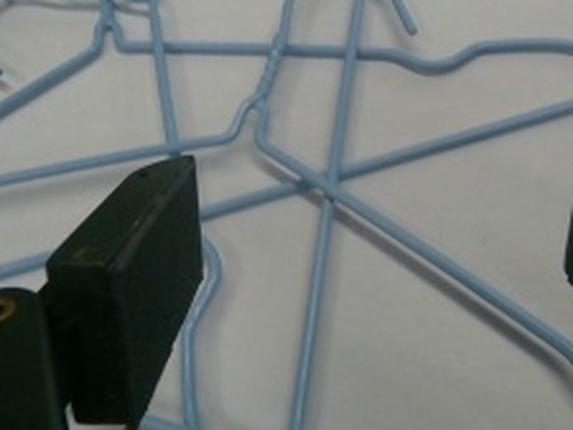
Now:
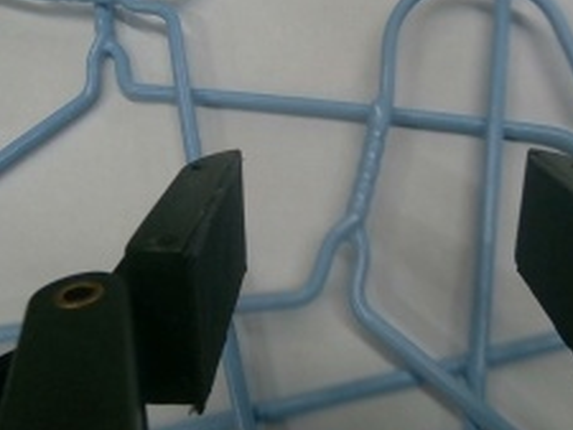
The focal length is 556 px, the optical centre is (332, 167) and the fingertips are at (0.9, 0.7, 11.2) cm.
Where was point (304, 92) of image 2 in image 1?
[236, 42]
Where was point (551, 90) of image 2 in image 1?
[388, 30]
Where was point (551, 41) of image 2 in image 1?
[388, 3]
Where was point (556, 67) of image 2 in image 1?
[391, 17]
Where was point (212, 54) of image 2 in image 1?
[178, 25]
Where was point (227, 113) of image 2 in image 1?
[186, 56]
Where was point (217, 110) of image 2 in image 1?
[179, 55]
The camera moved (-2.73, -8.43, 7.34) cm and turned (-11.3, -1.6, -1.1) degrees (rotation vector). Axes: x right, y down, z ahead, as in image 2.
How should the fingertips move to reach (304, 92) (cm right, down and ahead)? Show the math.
Match in image 1: (236, 42)
Lens distortion: small
Corrected for the turn = (236, 42) rotated by (11.3, 1.6, 1.1) degrees = (250, -81)
Disparity in y = -81 - 92 = -173 px
Pixels from centre = -81 - 167 = -248 px
Depth = (focal length * move down - pixels from centre * move ahead) / disparity = (556 * (-8.43) - (-248) * 7.34) / (-173) = (-4687.08 - (-1820.32)) / (-173) = -2866.76 / (-173) = 16.6 cm
Right of the camera = (x - centre x) * depth / focal length = (304 - 332) * 16.6 / 556 = -0.8 cm
Down from the camera = (y - centre y) * depth / focal length = (92 - 167) * 16.6 / 556 = -2.2 cm
Offset = (right, down, depth) - fingertips = (-0.8, -2.2, 16.6) - (0.9, 0.7, 11.2) = (-1.7, -2.9, 5.4) cm
Between the fingers? no
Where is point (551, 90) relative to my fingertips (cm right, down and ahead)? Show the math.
Match in image 1: (388, 30)
Lens distortion: small
Corrected for the turn = (388, 30) rotated by (11.3, 1.6, 1.1) degrees = (412, -93)
Disparity in y = -93 - 90 = -183 px
Pixels from centre = -93 - 167 = -260 px
Depth = (focal length * move down - pixels from centre * move ahead) / disparity = (556 * (-8.43) - (-260) * 7.34) / (-183) = (-4687.08 - (-1908.4)) / (-183) = -2778.68 / (-183) = 15.2 cm
Right of the camera = (x - centre x) * depth / focal length = (551 - 332) * 15.2 / 556 = 6.0 cm
Down from the camera = (y - centre y) * depth / focal length = (90 - 167) * 15.2 / 556 = -2.1 cm
Offset = (right, down, depth) - fingertips = (6.0, -2.1, 15.2) - (0.9, 0.7, 11.2) = (5.1, -2.8, 4.0) cm
Between the fingers? no
